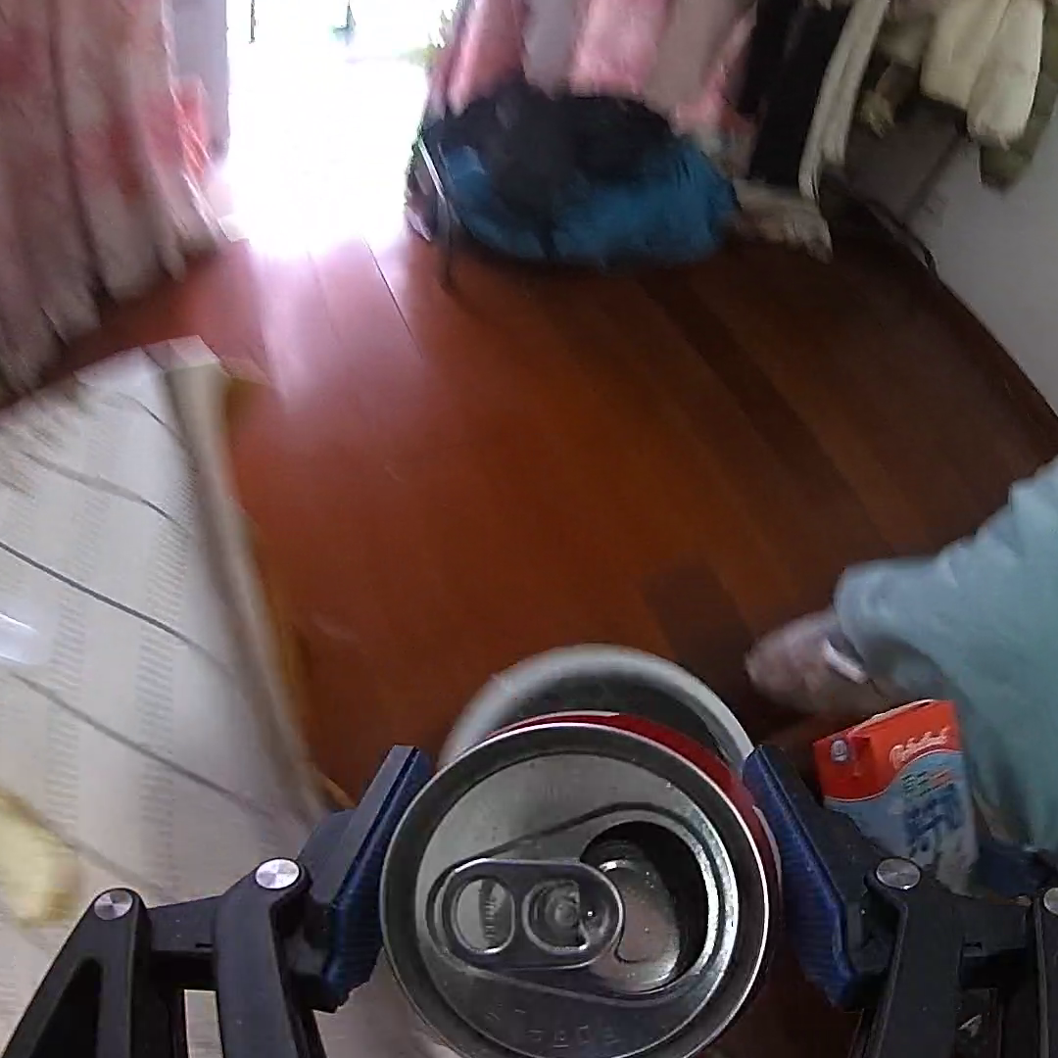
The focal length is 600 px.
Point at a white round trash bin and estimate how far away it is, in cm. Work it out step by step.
Pixel: (601, 670)
Opposite edges: (467, 704), (726, 706)
Span in the image = √((726 − 467)² + (706 − 704)²) = 259 px
True span ≈ 20.7 cm
Depth = focal length × true span / span in the image = 600 × 20.7 / 259 = 48.0 cm
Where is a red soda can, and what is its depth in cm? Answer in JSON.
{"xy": [574, 900], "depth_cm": 8.3}
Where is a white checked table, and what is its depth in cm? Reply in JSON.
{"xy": [71, 617], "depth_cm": 22.4}
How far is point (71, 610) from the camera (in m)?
0.225
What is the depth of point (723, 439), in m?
0.981
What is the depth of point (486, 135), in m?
0.870
